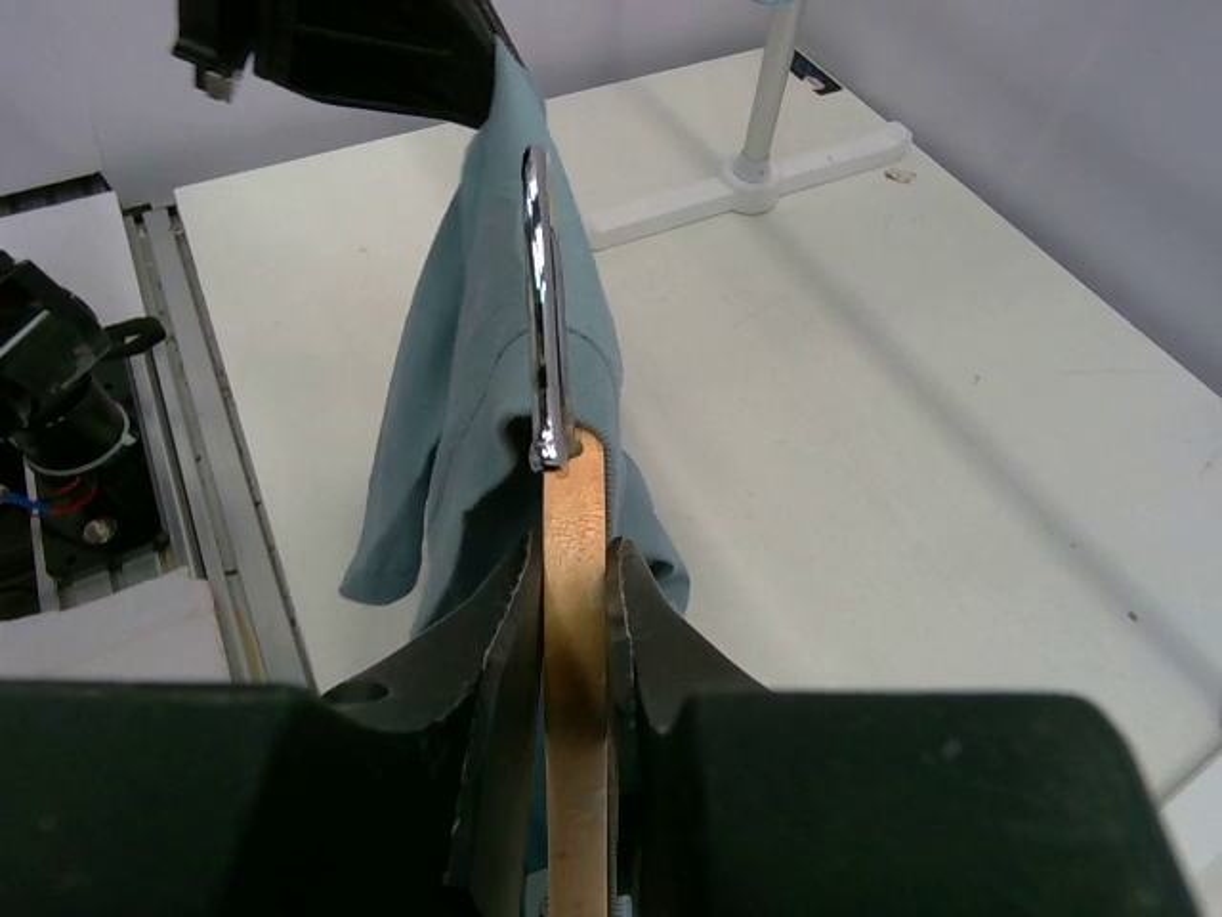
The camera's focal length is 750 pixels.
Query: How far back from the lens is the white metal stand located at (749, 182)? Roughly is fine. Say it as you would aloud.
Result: six hundred eighty-six millimetres
